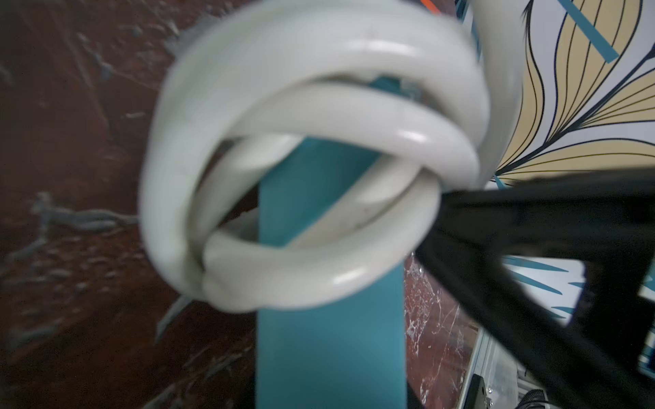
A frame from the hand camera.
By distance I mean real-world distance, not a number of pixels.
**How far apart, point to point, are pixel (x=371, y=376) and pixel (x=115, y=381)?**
approx. 7.5 centimetres

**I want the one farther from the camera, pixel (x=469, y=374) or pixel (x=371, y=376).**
pixel (x=469, y=374)

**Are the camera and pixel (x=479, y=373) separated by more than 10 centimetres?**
yes

